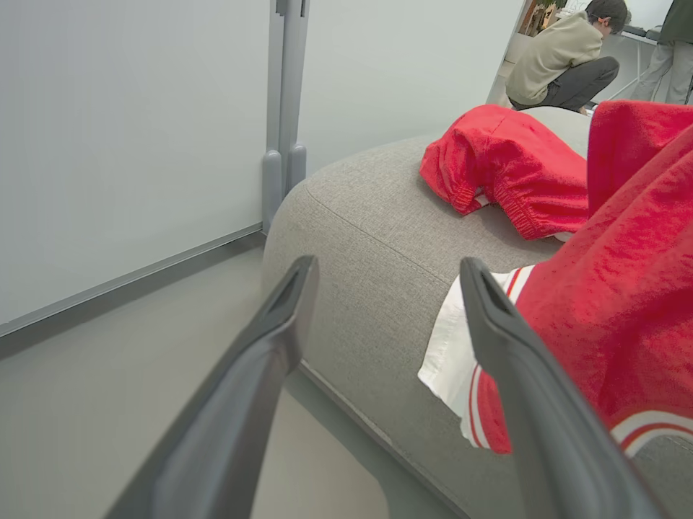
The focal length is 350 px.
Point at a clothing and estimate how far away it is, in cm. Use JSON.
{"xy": [566, 45], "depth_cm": 186.7}
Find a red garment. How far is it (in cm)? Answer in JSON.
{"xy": [498, 157], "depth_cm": 32.9}
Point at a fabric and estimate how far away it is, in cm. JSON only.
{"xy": [691, 22], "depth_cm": 218.6}
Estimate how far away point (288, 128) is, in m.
0.668
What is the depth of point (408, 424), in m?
0.370
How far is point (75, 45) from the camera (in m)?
0.363
